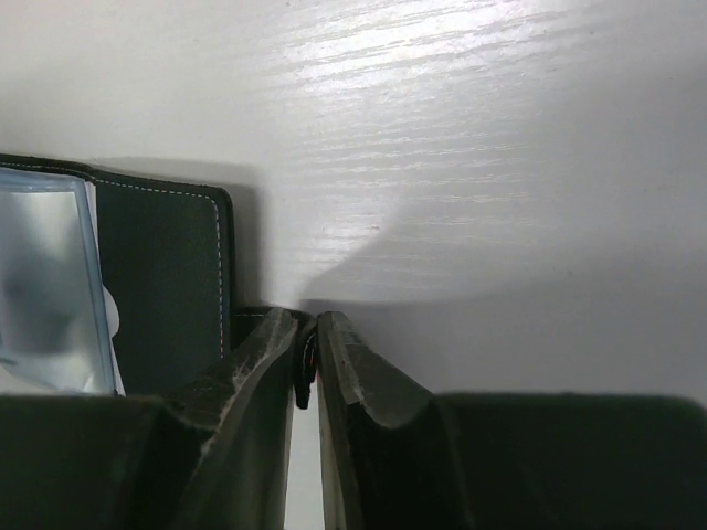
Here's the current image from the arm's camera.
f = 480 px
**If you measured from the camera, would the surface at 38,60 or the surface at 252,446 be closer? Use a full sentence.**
Looking at the surface at 38,60 and the surface at 252,446, the camera sits closer to the surface at 252,446.

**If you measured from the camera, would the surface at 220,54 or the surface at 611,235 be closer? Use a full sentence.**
Looking at the surface at 220,54 and the surface at 611,235, the camera sits closer to the surface at 611,235.

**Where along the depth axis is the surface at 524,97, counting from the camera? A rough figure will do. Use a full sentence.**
The estimated depth of the surface at 524,97 from the camera is 0.11 m.

